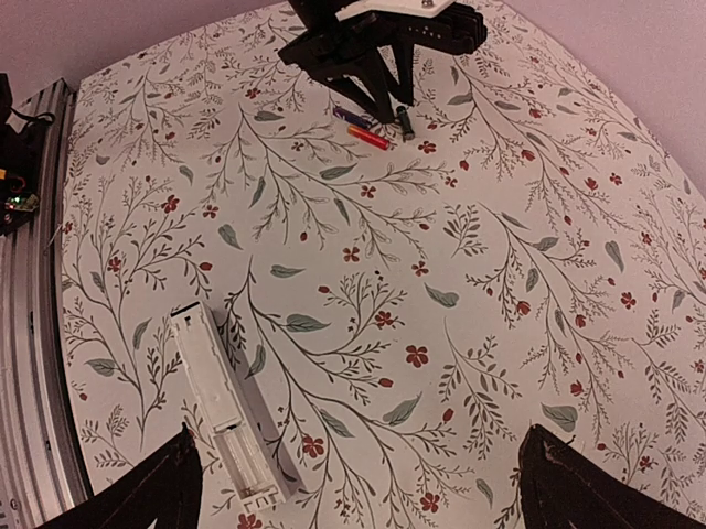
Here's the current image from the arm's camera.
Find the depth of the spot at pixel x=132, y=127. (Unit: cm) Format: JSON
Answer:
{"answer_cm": 37.6}
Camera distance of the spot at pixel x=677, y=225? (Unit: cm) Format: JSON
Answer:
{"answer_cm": 30.6}
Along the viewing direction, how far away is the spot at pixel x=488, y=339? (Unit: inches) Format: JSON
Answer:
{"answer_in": 10.3}
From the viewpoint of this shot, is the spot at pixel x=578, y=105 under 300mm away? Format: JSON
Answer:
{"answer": false}
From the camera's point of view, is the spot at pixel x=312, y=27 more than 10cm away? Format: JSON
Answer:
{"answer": true}
